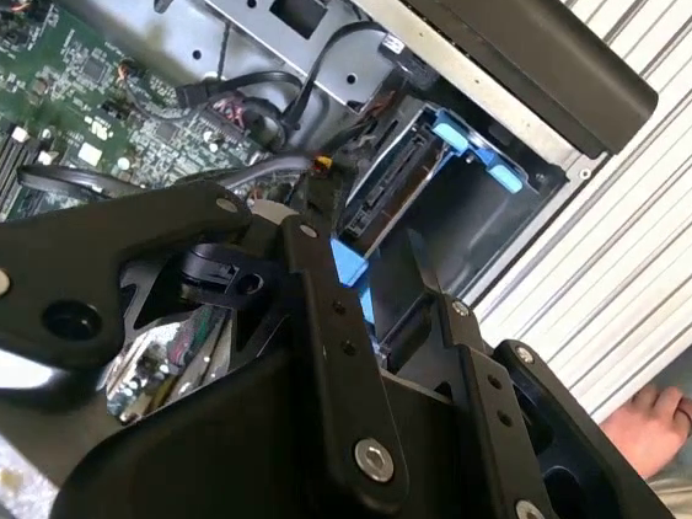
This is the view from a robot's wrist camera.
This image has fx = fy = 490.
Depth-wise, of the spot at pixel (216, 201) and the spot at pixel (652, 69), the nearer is the spot at pixel (216, 201).
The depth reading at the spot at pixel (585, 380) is 45.8 centimetres.
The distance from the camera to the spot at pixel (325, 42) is 24.2 centimetres.
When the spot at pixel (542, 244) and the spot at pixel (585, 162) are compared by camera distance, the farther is the spot at pixel (542, 244).
